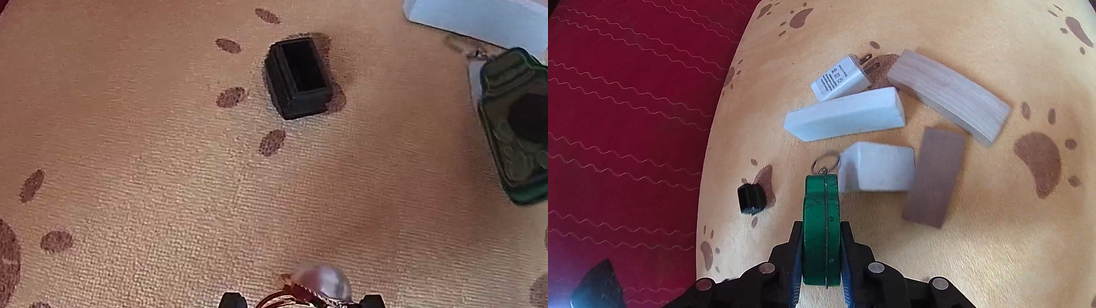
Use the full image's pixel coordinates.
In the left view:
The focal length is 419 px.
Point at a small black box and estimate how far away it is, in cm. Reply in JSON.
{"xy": [296, 78], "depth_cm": 15.4}
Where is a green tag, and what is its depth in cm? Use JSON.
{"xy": [520, 165], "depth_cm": 14.7}
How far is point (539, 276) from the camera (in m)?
0.18
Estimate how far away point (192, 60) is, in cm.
17.0
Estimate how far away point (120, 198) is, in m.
0.15
